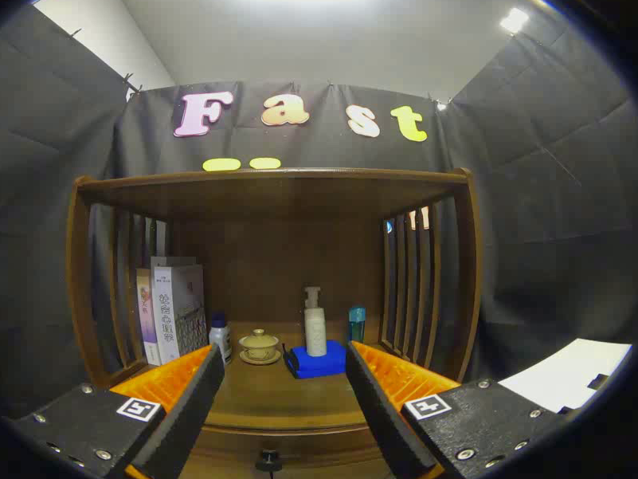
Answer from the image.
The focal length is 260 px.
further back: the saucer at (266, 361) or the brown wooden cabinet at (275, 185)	saucer
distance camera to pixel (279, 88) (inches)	45
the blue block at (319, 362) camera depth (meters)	0.46
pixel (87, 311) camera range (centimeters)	24
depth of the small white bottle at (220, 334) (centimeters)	44
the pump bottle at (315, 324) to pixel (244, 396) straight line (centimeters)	22
